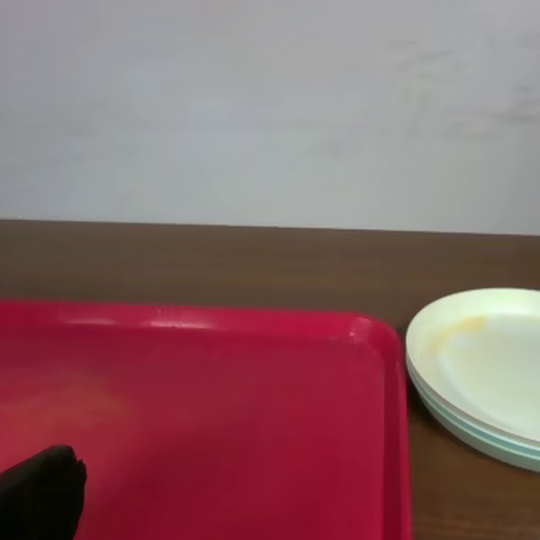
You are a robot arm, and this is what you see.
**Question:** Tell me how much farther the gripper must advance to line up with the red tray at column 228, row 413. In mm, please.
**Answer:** 211 mm

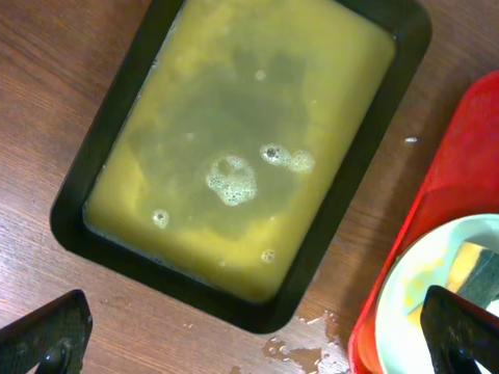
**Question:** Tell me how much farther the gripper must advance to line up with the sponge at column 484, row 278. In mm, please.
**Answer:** 140 mm

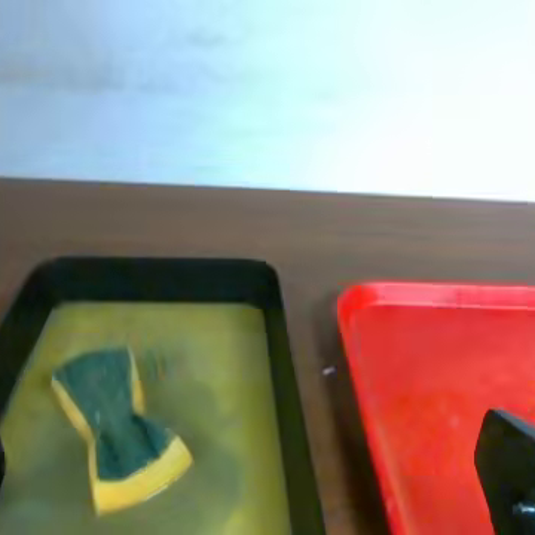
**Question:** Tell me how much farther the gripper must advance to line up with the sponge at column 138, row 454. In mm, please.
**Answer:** 109 mm

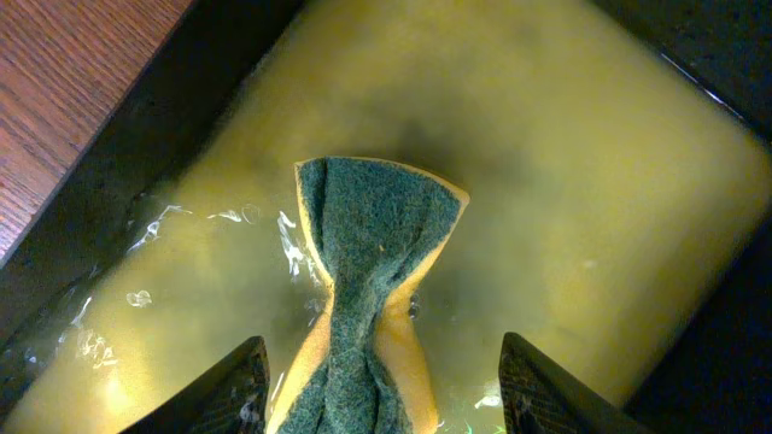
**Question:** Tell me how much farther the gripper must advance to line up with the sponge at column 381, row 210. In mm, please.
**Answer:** 27 mm

